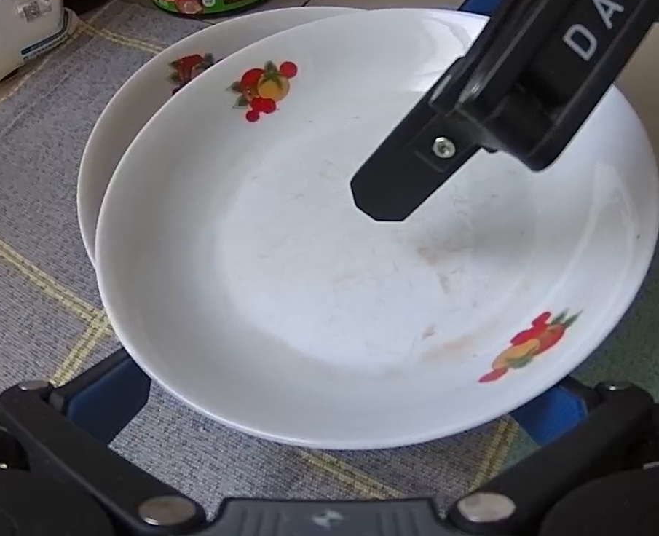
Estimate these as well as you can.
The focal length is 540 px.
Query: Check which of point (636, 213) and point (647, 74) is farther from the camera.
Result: point (647, 74)
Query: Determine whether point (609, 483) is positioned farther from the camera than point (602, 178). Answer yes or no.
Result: no
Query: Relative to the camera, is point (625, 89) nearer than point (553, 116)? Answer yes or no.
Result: no
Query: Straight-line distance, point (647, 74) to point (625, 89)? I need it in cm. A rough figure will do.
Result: approx. 3 cm
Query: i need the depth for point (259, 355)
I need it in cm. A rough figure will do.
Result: approx. 14 cm
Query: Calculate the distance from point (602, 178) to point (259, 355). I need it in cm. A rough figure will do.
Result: approx. 11 cm
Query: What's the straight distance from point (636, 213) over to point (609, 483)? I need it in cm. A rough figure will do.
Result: approx. 8 cm
